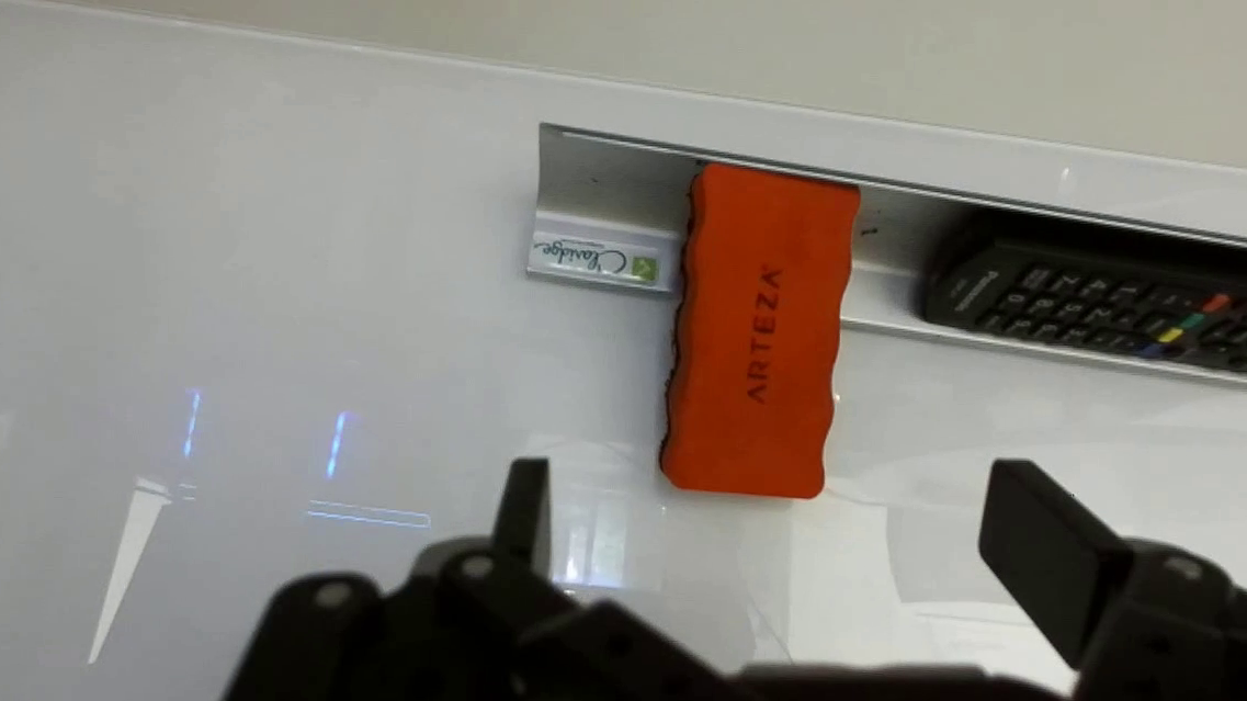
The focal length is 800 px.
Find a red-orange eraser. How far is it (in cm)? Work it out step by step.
Location: (750, 404)
Opposite edges: (738, 492), (778, 175)
Span in the image = √((778 − 738)² + (492 − 175)²) = 320 px
Real span ≈ 11.0 cm
Depth = focal length × real span / span in the image = 800 × 11.0 / 320 = 27.5 cm
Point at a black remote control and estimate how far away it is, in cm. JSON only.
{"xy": [1042, 281], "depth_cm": 29.2}
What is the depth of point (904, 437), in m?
0.325
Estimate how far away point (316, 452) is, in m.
0.305
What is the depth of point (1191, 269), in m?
0.284
